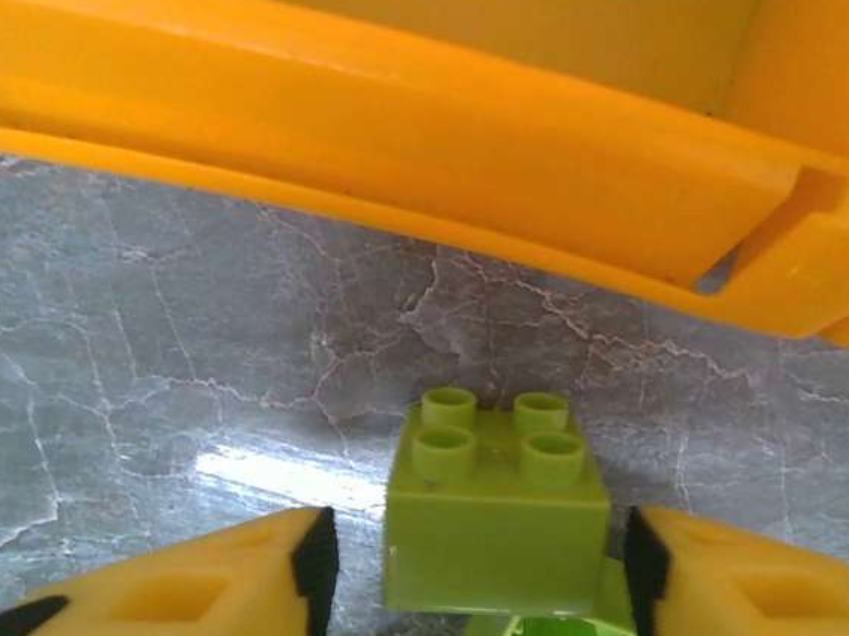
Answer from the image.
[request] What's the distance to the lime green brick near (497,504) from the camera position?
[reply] 0.083m
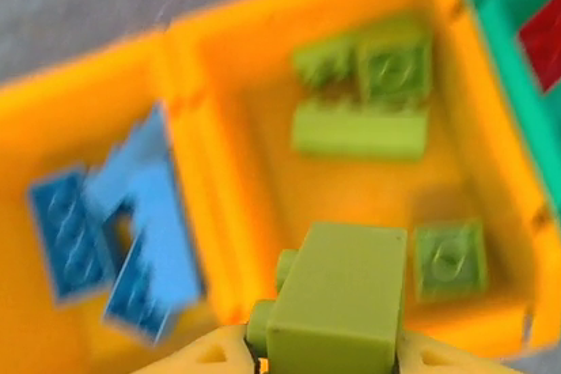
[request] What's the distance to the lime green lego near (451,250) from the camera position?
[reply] 0.250m
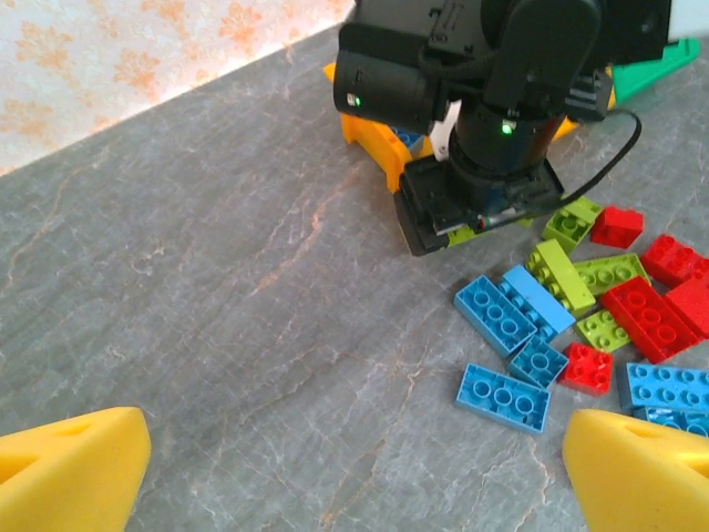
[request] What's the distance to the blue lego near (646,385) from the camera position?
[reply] 0.326m
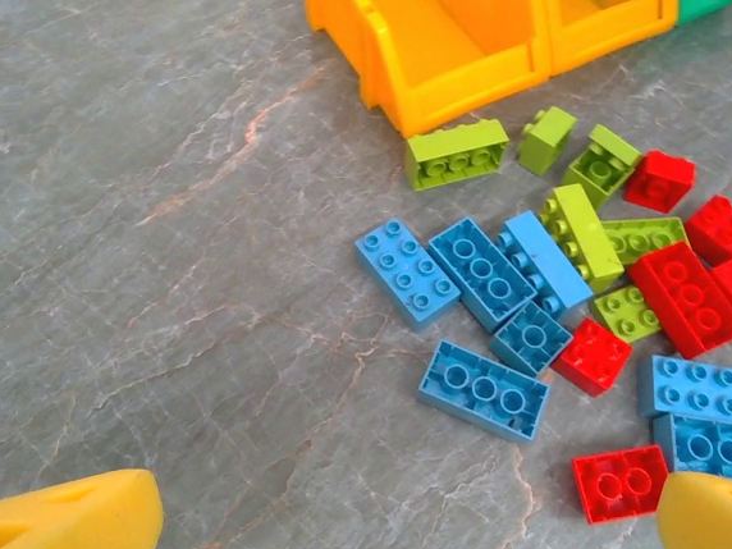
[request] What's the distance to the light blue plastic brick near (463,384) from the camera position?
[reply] 0.264m
